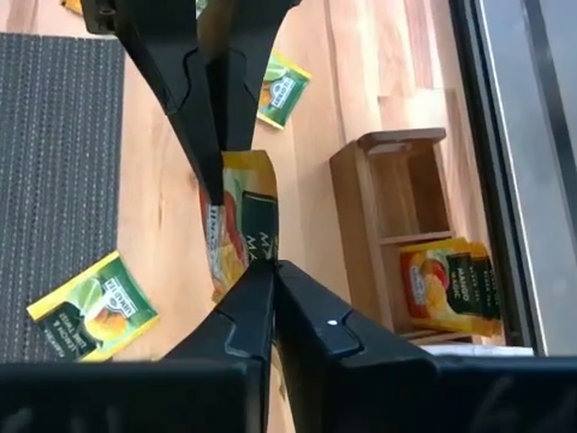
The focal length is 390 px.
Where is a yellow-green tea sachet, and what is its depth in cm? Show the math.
Pixel: (95, 313)
Endpoints: (50, 344), (138, 287)
Apparent size = √((138 − 50)² + (344 − 287)²) = 105 px
Actual size ≈ 7.5 cm
Depth = focal length × actual size / apparent size = 390 × 7.5 / 105 = 27.9 cm
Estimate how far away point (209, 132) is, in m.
0.13
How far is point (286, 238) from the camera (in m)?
0.34
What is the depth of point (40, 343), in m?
0.29
